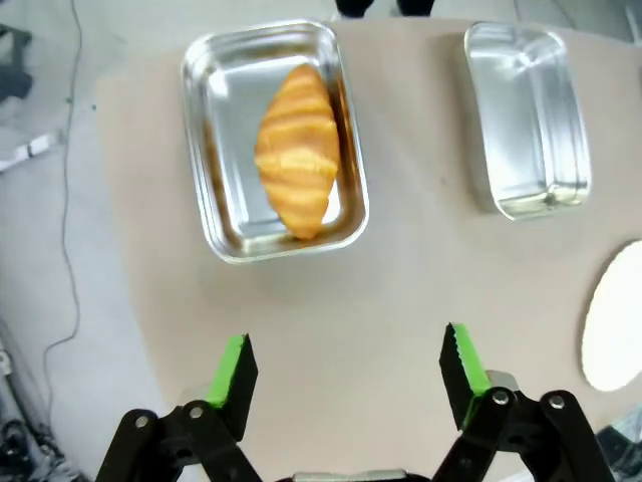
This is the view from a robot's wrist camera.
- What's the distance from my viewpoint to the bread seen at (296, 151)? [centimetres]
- 27.0 centimetres
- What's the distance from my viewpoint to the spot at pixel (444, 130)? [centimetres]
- 32.8 centimetres
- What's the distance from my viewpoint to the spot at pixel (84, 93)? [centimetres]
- 109.7 centimetres
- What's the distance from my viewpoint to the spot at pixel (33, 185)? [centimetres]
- 110.3 centimetres
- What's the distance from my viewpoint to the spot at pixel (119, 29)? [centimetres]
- 107.5 centimetres
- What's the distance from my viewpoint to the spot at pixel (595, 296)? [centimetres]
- 35.9 centimetres
